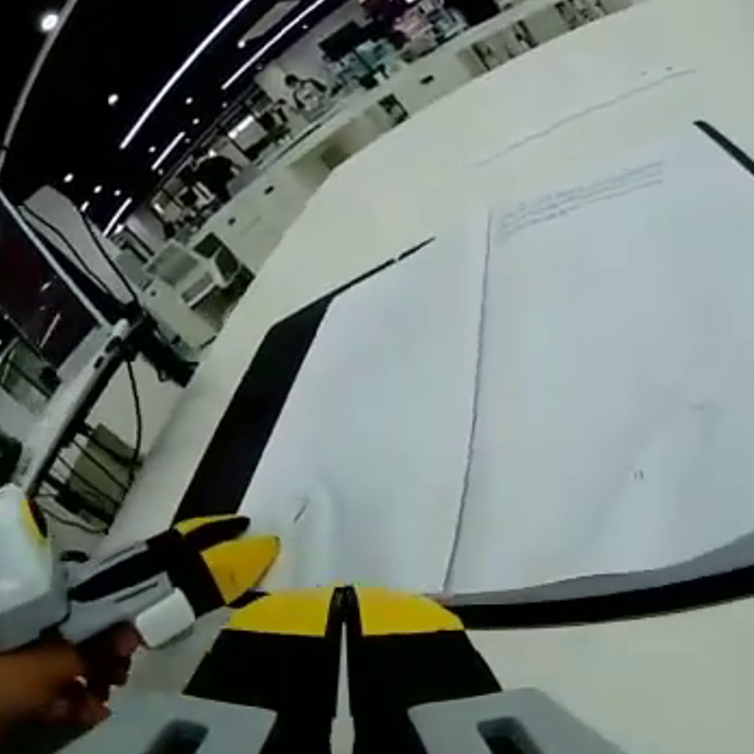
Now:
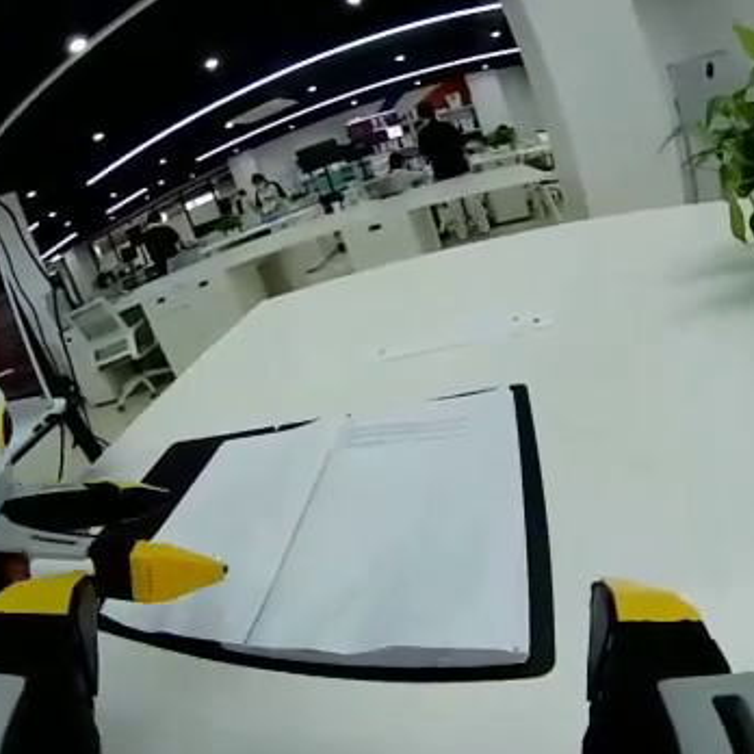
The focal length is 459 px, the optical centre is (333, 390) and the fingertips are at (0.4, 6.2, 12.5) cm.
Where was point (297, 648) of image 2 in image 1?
[563, 580]
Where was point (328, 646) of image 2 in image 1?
[624, 563]
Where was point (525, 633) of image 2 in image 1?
out of view
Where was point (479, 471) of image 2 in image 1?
[722, 209]
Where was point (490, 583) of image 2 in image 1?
out of view
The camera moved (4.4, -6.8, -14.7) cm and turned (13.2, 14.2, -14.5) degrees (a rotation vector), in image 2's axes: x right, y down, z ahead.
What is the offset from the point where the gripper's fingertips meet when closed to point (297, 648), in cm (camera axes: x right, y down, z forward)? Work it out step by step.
In image 1: (563, 580)
Lens distortion: too large to triangulate
Depth by eye ≈ 26.3 cm
Right of the camera ≈ -2.3 cm
Down from the camera ≈ 16.7 cm
From the fingertips = (right, down, depth) − fingertips = (-2.3, 16.7, 26.3) − (0.4, 6.2, 12.5) = (-2.7, 10.5, 13.8) cm
Between the fingers? no
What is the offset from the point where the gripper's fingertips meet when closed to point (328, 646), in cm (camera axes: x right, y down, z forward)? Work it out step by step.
In image 1: (624, 563)
Lens distortion: too large to triangulate
Depth by eye ≈ 25.7 cm
Right of the camera ≈ -0.4 cm
Down from the camera ≈ 16.1 cm
From the fingertips = (right, down, depth) − fingertips = (-0.4, 16.1, 25.7) − (0.4, 6.2, 12.5) = (-0.8, 9.9, 13.2) cm
Between the fingers? no
